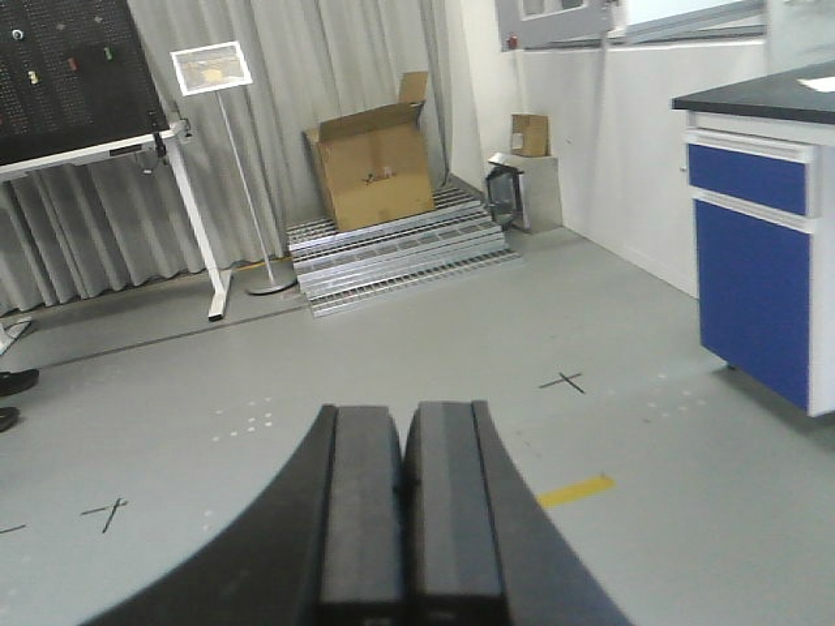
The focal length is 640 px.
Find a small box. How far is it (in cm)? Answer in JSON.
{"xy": [369, 153], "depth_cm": 295.5}
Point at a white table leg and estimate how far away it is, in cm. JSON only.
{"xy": [222, 277], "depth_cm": 331.7}
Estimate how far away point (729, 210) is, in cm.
149.5
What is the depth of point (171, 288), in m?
3.40
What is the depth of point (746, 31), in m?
1.68
